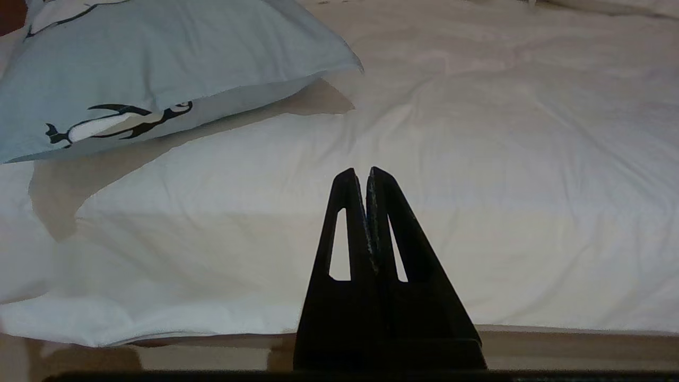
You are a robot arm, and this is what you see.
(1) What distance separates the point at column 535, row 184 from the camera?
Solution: About 38.1 cm.
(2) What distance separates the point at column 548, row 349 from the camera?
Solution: About 57.0 cm.
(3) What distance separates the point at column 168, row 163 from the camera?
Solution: About 38.8 cm.
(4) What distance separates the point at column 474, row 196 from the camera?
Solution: About 37.7 cm.
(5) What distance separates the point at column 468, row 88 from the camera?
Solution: About 49.6 cm.
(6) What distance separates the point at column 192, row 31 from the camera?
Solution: About 33.6 cm.
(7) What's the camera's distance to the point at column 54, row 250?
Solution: About 42.3 cm.
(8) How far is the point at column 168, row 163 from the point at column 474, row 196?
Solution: About 34.6 cm.
